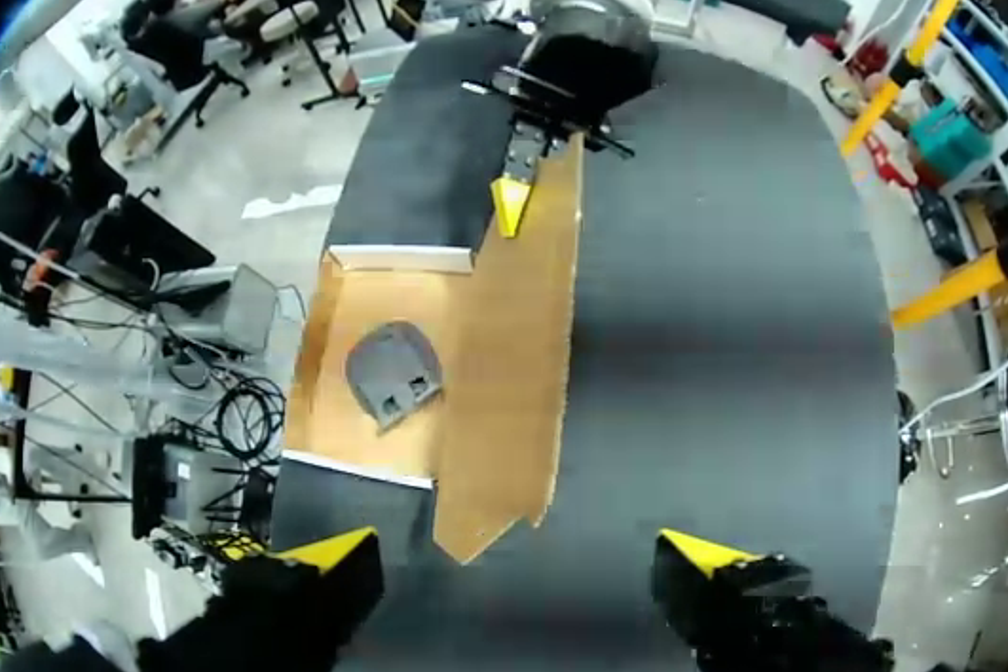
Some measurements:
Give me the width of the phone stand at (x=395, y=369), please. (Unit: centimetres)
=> 8.4
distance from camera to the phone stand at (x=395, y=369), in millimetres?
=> 333
